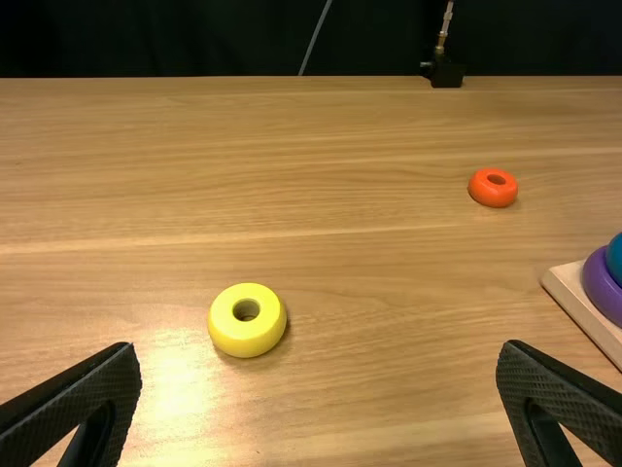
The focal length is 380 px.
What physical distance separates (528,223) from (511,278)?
78mm

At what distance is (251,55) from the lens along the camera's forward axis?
1.821 ft

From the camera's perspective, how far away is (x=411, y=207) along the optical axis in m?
0.346

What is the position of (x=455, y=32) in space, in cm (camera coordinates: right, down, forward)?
(21.6, -30.5, 57.8)

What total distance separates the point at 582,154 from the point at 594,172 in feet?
0.135

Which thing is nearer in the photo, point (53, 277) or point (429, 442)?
point (429, 442)

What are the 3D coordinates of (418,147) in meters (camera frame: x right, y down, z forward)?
(0.117, -0.095, 0.429)

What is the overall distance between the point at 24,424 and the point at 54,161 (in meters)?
0.400

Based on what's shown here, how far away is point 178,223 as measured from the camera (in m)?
0.317

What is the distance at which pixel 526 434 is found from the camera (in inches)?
2.78

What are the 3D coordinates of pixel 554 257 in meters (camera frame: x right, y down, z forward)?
(0.194, 0.021, 0.305)

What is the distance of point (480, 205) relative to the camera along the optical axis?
1.154ft

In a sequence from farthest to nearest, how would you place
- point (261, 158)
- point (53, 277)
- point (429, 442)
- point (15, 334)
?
point (261, 158)
point (53, 277)
point (15, 334)
point (429, 442)

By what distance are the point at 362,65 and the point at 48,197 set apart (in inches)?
18.07

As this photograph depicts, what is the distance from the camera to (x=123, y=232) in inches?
12.06

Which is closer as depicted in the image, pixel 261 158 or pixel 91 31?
pixel 261 158

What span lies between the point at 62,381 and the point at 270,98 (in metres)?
0.489

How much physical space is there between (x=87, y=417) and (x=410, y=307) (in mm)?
224

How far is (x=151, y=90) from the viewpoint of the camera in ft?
1.681

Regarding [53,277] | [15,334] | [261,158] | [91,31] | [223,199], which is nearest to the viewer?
[15,334]

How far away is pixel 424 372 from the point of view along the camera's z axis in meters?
0.227

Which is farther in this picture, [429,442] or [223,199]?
[223,199]

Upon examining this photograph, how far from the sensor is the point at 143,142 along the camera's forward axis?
41.3 centimetres
